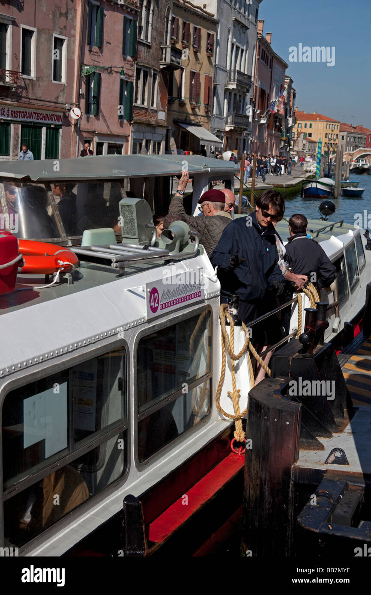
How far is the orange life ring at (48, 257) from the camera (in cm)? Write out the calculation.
Endpoints: (19, 253), (77, 257)
Actual span ≈ 32.1 cm
Span in pixels = √((77 − 19)² + (257 − 253)²) = 58 px
Focal length ≈ 680 px
Distance from the camera = focal length × actual span / span in pixels = 680 × 32.1 / 58 = 376.3 cm
